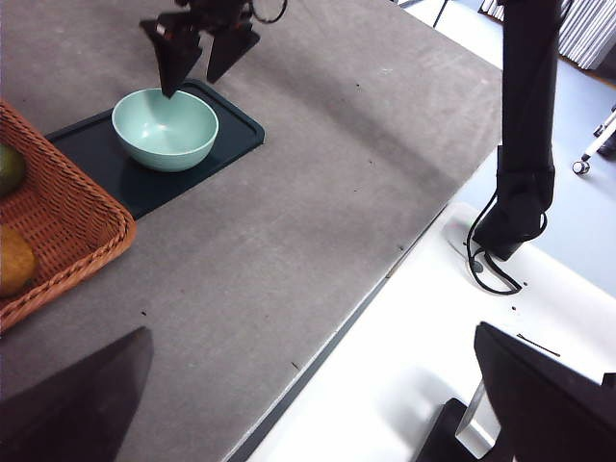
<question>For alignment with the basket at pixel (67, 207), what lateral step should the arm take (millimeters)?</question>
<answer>left: 258 millimetres</answer>
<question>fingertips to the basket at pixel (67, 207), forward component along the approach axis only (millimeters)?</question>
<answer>about 331 millimetres</answer>
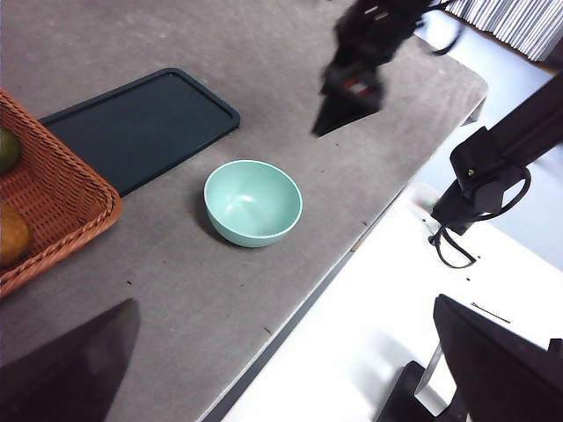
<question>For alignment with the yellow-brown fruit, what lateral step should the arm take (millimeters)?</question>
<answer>left: 264 millimetres</answer>
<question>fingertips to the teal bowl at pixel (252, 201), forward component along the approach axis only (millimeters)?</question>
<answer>about 404 millimetres</answer>
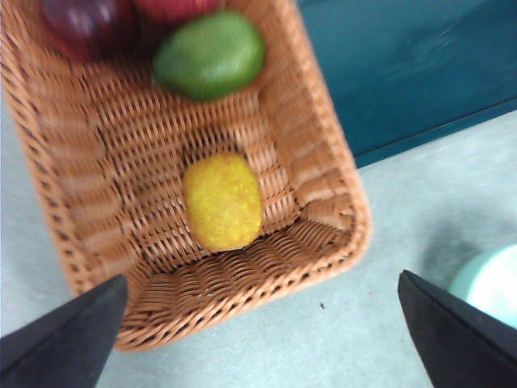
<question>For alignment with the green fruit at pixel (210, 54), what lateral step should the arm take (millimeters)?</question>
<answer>left: 38 millimetres</answer>
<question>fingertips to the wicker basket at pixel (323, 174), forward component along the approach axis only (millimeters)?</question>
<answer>about 151 millimetres</answer>
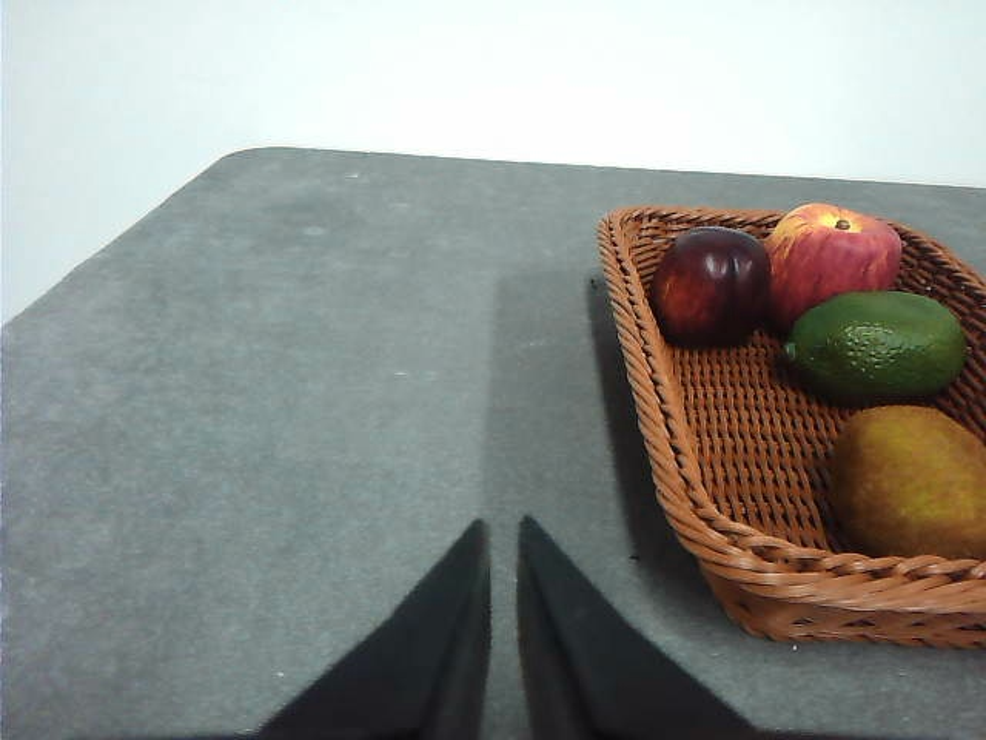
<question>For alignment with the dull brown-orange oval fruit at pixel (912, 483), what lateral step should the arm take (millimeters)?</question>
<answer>right: 139 millimetres</answer>
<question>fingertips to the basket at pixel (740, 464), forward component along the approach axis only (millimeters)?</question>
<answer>about 174 millimetres</answer>
